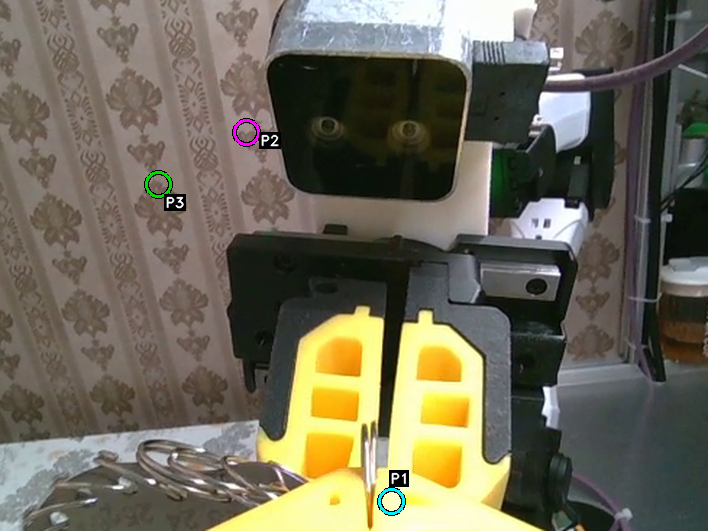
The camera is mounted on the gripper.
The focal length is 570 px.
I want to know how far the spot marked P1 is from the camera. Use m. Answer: 0.077 metres
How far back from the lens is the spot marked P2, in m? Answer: 0.700 metres
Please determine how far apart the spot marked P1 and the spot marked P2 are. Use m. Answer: 0.668 metres
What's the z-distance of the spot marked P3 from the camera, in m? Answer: 0.725 metres
